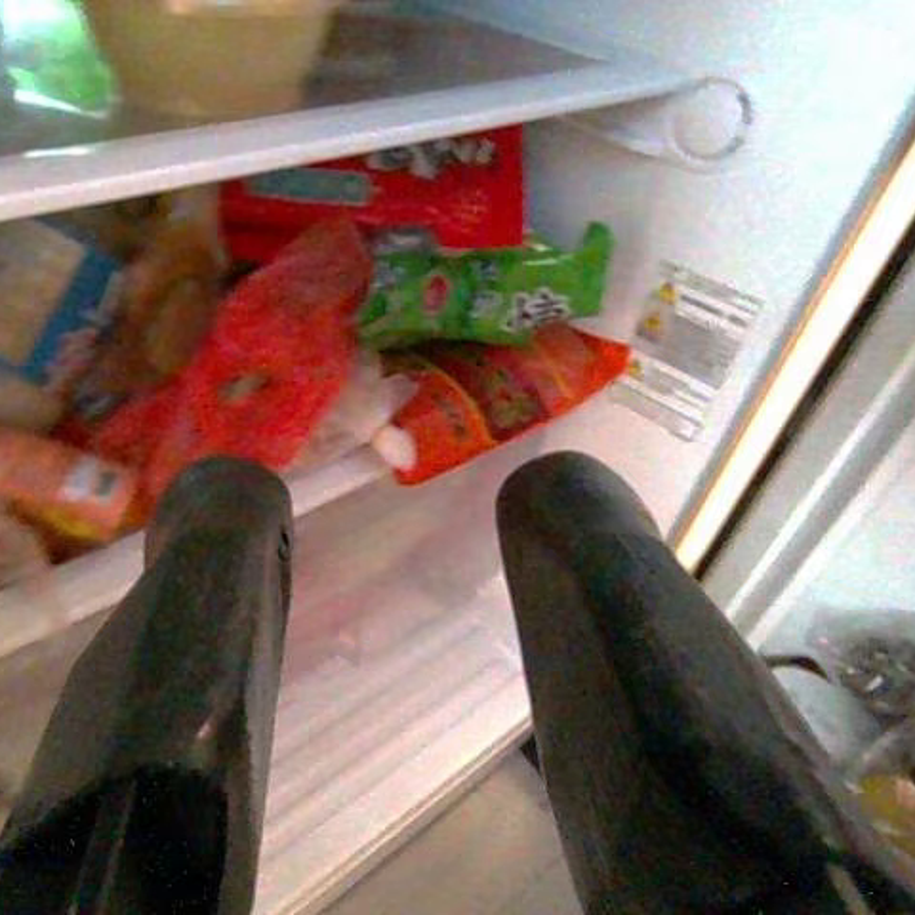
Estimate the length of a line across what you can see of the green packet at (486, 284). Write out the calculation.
Actual size ≈ 4.9 cm
Edge pixels: (482, 250), (494, 343)
Apparent size = √((494 − 482)² + (343 − 250)²) = 94 px
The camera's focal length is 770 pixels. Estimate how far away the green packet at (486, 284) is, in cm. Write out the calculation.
Depth = focal length × actual size ÷ apparent size = 770 × 4.9 ÷ 94 = 40.1 cm
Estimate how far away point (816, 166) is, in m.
0.37
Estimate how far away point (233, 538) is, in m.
0.08
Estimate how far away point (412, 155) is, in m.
0.37
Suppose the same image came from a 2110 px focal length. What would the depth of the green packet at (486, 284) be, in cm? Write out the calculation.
Depth = focal length × actual size ÷ apparent size = 2110 × 4.9 ÷ 94 = 110.0 cm
